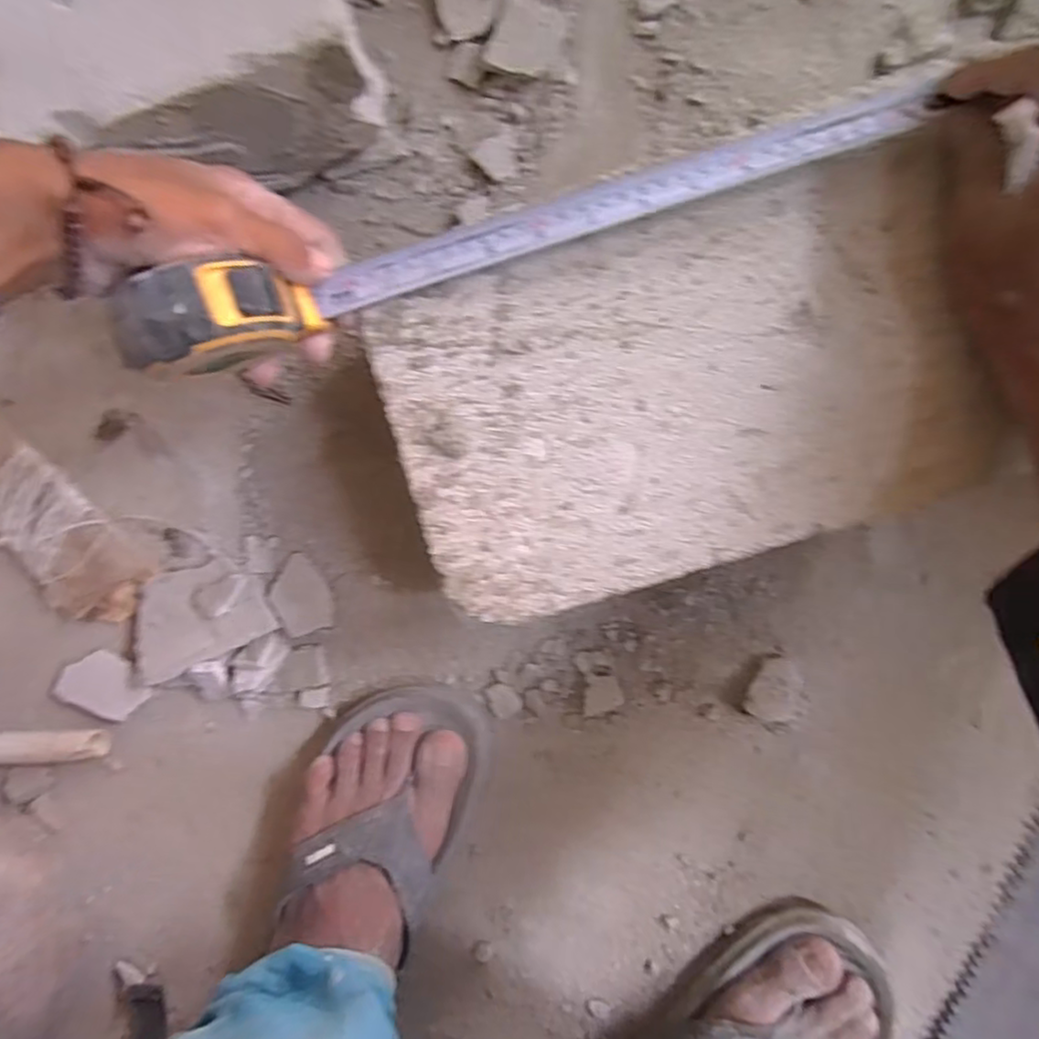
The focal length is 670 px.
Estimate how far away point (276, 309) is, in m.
0.303
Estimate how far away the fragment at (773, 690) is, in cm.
42.7
